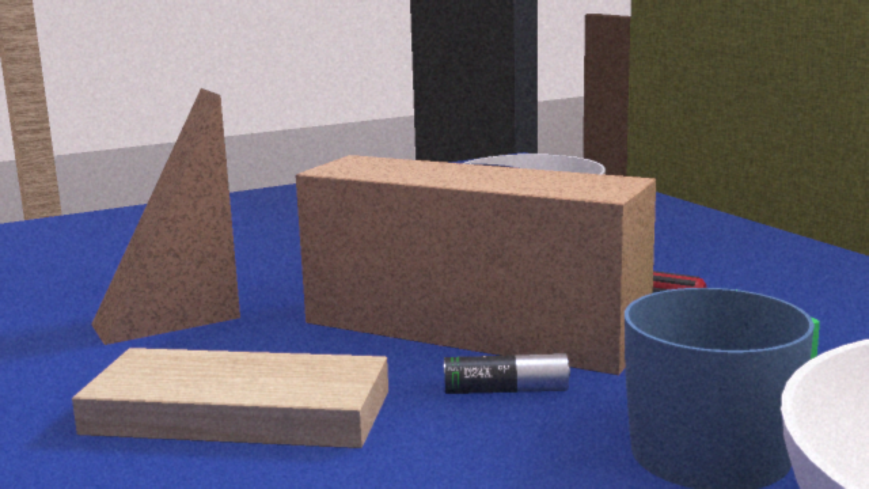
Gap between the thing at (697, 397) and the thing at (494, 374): 5.3 cm
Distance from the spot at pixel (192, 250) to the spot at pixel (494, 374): 23.8 cm
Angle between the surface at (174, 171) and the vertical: 31°
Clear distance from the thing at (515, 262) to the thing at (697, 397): 5.6 cm
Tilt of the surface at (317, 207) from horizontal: 90°
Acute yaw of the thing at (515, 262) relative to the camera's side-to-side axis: 27°
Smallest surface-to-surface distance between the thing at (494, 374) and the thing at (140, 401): 3.2 cm
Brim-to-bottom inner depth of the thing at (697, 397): 6.3 cm
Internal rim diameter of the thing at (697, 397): 8.4 cm
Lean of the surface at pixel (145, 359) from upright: 90°
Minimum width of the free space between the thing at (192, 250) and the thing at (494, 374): 18.8 cm
